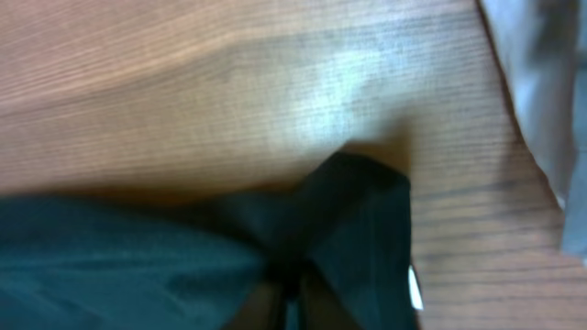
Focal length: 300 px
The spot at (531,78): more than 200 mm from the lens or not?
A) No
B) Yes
A)
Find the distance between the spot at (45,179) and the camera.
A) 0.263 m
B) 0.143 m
A)
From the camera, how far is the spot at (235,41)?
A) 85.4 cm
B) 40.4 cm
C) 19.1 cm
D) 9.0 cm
C)
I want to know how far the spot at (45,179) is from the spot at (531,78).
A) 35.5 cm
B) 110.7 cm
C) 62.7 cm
A)
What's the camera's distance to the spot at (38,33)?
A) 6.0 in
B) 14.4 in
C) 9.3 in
C)
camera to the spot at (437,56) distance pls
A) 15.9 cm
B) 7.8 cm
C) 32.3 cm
A)
